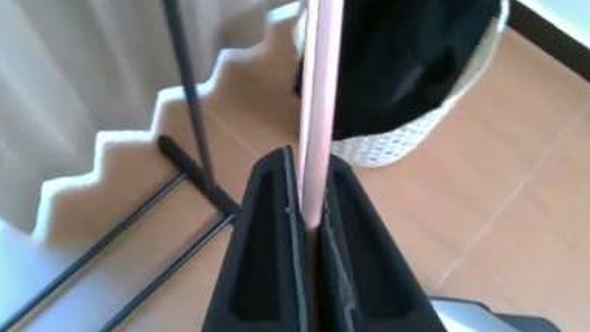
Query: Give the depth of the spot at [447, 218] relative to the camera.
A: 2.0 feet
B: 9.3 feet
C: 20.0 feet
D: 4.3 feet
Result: D
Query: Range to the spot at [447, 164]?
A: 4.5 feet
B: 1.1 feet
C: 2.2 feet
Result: A
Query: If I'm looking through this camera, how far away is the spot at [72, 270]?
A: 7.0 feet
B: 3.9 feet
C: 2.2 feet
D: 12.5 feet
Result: B
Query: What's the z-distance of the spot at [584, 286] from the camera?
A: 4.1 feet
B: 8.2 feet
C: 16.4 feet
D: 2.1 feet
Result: A
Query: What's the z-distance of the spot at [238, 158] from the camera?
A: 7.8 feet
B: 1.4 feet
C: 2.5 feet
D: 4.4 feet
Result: D
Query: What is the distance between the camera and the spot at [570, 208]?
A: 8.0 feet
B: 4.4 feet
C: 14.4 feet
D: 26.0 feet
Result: B
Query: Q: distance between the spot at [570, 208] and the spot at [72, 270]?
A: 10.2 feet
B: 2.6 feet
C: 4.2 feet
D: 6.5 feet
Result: C
